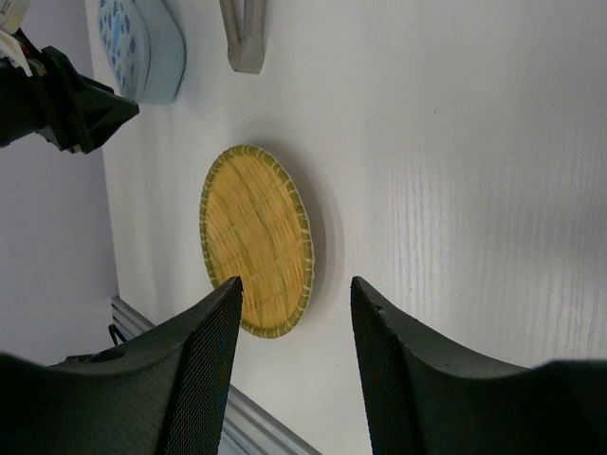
[request] I'd like the distance from the camera to the spot at [383, 414]. (in meters) Round it.
[reply] 0.09 m
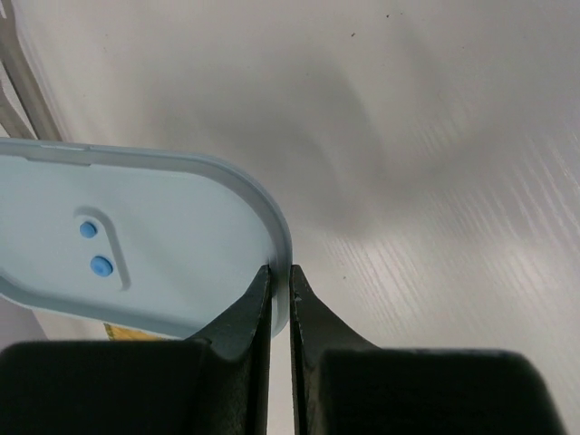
[request] I'd like the distance from the camera to the spot at [369, 234]. (in meters) Round it.
[reply] 0.19 m
